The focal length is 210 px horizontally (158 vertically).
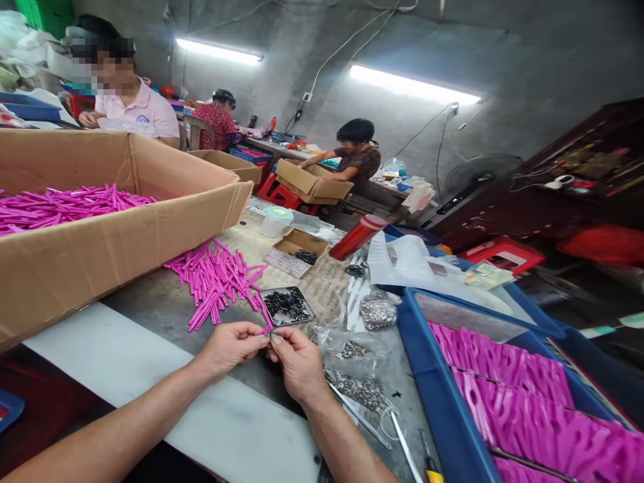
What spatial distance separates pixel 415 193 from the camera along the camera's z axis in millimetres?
2219

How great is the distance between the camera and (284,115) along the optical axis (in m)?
2.396

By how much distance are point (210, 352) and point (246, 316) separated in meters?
0.140

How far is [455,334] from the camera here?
521 mm

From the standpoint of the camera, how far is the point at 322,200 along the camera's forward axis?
5.136 ft

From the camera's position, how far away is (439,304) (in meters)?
0.595

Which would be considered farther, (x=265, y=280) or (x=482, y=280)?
(x=482, y=280)

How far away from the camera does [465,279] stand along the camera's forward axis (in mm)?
882

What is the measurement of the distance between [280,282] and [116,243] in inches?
14.46

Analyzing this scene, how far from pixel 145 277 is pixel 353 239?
1.759 feet

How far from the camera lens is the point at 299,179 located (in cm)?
148.3

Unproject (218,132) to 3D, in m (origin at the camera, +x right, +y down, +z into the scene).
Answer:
(-0.935, -1.351, 1.774)

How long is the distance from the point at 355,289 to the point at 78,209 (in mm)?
675

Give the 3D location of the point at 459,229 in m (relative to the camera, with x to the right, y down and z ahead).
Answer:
(1.316, -0.160, 2.670)

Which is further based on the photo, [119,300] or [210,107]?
[210,107]

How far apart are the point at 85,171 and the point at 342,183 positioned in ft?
4.416

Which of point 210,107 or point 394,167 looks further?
point 394,167

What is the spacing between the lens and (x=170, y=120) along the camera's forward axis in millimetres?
874

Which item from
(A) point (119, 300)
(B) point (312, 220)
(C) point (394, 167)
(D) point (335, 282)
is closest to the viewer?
(A) point (119, 300)

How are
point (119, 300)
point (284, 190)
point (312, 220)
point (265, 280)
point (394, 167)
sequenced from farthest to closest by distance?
point (394, 167) > point (284, 190) > point (312, 220) > point (265, 280) > point (119, 300)

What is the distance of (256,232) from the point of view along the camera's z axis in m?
0.624

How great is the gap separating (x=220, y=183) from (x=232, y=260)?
22.7cm

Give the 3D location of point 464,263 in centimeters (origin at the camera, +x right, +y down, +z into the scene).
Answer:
(47.1, 10.4, 92.2)
